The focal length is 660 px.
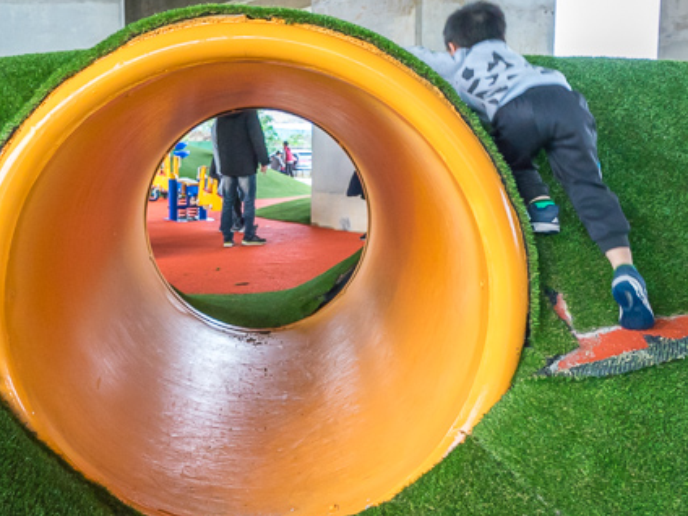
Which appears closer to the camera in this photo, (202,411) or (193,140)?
(202,411)

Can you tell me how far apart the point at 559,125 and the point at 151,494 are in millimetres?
1389

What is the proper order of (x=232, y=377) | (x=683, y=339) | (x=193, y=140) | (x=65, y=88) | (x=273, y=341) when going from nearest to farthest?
(x=65, y=88), (x=683, y=339), (x=232, y=377), (x=273, y=341), (x=193, y=140)

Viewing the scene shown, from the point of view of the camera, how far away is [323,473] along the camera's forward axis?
1.73 meters

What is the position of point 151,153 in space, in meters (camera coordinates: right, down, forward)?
(-0.76, -0.41, 2.54)

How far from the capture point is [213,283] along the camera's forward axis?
402cm

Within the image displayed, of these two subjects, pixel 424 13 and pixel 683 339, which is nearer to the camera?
pixel 683 339

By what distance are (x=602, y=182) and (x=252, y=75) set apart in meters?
1.04

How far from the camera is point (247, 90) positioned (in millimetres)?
2371

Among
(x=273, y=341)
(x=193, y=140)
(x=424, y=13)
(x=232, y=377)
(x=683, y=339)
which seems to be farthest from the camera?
(x=193, y=140)

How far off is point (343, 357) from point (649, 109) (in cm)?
129

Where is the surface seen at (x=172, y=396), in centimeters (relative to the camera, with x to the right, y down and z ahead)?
(-55, 45, 210)

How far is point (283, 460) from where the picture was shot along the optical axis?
1.84 metres

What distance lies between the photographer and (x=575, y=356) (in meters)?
1.56

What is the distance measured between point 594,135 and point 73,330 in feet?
5.02

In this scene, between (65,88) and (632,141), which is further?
(632,141)

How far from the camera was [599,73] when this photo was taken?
2100mm

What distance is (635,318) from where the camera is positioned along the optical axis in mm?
1649

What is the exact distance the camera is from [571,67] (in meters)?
2.11

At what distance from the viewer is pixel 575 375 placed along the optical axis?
1.53 m

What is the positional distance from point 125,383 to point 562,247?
1.31m

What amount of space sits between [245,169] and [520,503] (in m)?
4.19

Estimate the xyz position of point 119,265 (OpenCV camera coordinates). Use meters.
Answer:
(-0.84, 0.03, 2.41)
